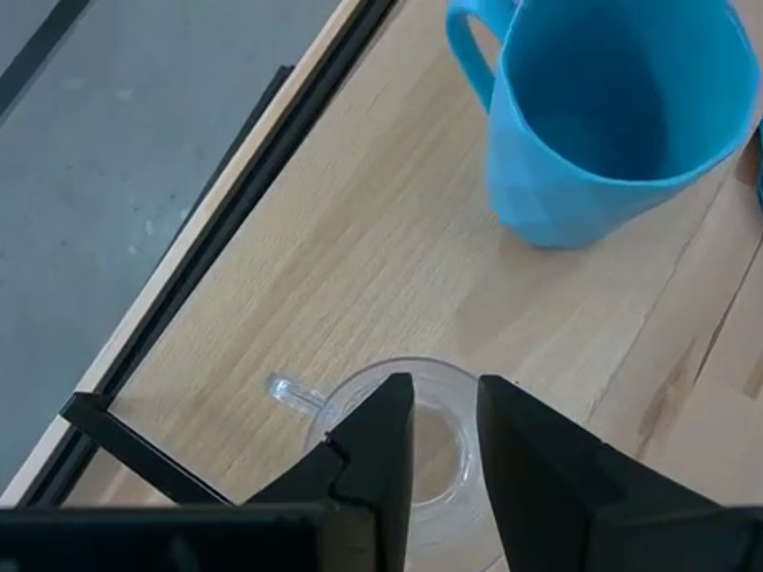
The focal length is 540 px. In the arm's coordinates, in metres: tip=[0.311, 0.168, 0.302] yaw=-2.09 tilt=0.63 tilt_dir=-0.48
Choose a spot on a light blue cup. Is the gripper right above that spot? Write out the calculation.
Light blue cup: pixel (618, 93)
Where the gripper would land: (429, 431)
Error right in the picture ≈ 0.083 m
Error up in the picture ≈ 0.137 m
Picture right, in the arm's axes = (cos(yaw), sin(yaw)) = (cos(-2.09), sin(-2.09)) = (-0.496, -0.868)
Picture up, in the arm's axes = (-sin(yaw), cos(yaw)) = (0.868, -0.496)
Move = error right × picture right + error up × picture up = 0.083 × (-0.496, -0.868) + 0.137 × (0.868, -0.496) = (0.078, -0.140) m
Target = tip + move = (0.311, 0.168) + (0.078, -0.140) = (0.389, 0.028) m
Length of the move = √(0.078² + (-0.140)²) = 0.160 m
Lined up (within 0.02 m)? 0.160 ≥ 0.02, so no
